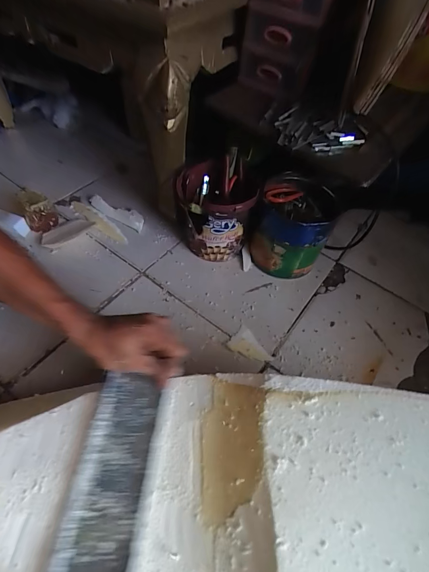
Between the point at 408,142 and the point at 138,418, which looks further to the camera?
the point at 408,142

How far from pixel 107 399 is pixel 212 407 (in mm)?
129

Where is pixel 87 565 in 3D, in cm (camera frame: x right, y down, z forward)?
(-12.1, 26.6, 30.0)

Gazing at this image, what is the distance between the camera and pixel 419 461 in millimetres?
326

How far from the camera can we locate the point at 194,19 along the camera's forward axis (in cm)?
42.4

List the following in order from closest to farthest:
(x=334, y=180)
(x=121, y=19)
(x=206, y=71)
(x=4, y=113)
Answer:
(x=121, y=19)
(x=206, y=71)
(x=334, y=180)
(x=4, y=113)

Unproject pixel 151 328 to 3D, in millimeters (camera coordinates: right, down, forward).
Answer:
(-76, 51, 376)

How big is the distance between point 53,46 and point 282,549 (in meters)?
0.765

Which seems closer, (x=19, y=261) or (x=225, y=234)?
(x=19, y=261)

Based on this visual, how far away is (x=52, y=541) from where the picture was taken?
308mm

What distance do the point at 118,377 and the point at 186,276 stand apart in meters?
0.277

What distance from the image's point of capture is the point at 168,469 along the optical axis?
1.146ft

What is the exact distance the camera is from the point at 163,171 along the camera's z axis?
642 millimetres

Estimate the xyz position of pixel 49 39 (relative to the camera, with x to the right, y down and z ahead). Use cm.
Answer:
(-27.5, -41.0, 52.4)

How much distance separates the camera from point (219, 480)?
13.27 inches

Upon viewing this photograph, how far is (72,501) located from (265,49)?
2.256 feet

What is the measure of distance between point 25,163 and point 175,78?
1.776 feet

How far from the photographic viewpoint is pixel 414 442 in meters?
0.337

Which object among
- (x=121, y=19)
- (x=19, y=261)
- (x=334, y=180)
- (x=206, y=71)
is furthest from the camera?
(x=334, y=180)

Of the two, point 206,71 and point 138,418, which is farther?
point 206,71

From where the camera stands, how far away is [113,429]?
370 millimetres

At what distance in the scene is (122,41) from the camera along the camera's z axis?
0.444 metres

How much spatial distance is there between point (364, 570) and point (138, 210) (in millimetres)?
681
